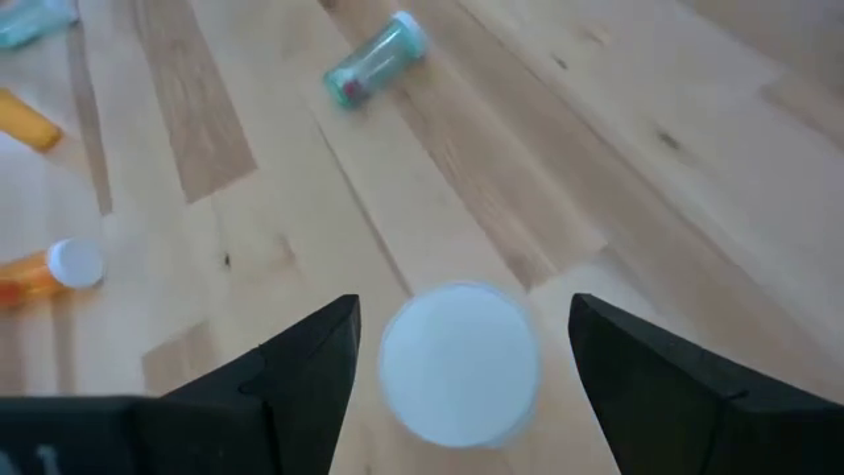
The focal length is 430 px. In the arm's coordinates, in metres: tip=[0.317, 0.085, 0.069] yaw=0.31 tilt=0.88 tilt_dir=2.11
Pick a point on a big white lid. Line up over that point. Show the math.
Big white lid: pixel (459, 363)
Going straight down, the gripper lands at: (478, 329)
Offset right in the image ≈ -0.006 m
Offset up in the image ≈ -0.010 m
Image right, in the arm's axes = (cos(yaw), sin(yaw)) = (cos(0.31), sin(0.31)) = (0.952, 0.305)
Image up, in the arm's axes = (-sin(yaw), cos(yaw)) = (-0.305, 0.952)
Move = offset right · image right + offset up · image up = -0.006 · (0.952, 0.305) + (-0.010) · (-0.305, 0.952) = (-0.003, -0.011) m
Goal = tip + move = (0.317, 0.085) + (-0.003, -0.011) = (0.314, 0.074) m
Distance to move = √((-0.003)² + (-0.011)²) = 0.011 m
Lined up before the move (within 0.02 m)? 0.011 < 0.02, so yes
